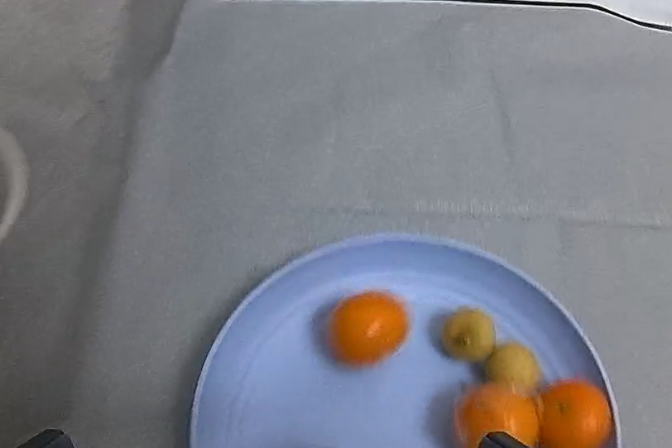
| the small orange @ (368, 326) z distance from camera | 27 cm |
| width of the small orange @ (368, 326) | 4 cm |
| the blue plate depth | 27 cm |
